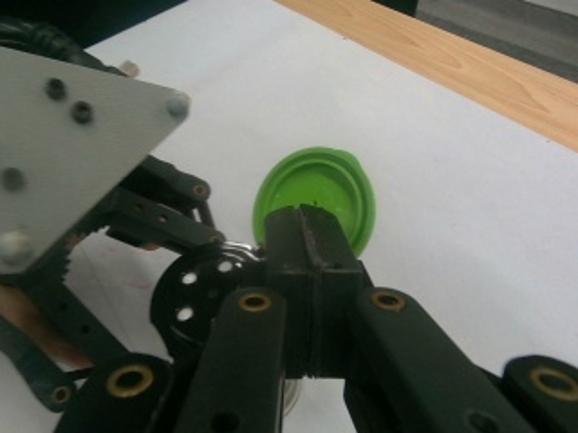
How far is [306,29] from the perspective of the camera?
1.292 feet

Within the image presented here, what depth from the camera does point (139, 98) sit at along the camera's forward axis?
9.2 centimetres

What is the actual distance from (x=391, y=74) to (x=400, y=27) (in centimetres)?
11.6

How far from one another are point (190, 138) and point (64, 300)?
8.44 inches

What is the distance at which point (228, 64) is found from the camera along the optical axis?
0.369 meters

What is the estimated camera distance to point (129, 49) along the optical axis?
397mm

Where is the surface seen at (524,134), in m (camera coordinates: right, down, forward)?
(0.165, -0.058, 0.287)

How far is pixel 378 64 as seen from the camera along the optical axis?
351 millimetres

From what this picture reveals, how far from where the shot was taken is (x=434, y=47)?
1.301 ft

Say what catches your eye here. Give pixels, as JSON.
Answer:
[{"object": "green flip cap", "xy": [340, 184]}]

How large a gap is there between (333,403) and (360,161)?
0.532 feet

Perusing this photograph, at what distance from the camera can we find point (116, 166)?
0.087 metres

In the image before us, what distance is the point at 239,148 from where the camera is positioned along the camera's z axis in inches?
11.89

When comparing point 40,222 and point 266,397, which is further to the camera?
point 40,222

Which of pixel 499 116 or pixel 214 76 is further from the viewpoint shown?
pixel 214 76

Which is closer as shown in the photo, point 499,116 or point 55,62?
point 55,62

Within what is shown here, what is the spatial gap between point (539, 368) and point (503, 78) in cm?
37.1

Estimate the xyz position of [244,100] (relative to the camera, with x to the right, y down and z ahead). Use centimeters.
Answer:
(-3.9, -10.1, 33.7)
